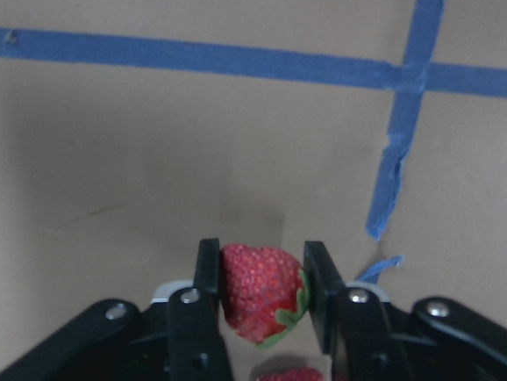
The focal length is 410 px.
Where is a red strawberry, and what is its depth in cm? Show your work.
Location: (264, 292)
Endpoints: (265, 247), (265, 347)
Size in the image = 347 - 247 = 100 px
True size ≈ 3.2 cm
Depth = focal length * true size / size in the image = 410 * 3.2 / 100 = 13.1 cm
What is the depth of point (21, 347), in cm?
18.2
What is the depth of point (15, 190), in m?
0.16
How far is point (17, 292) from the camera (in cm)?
17.2
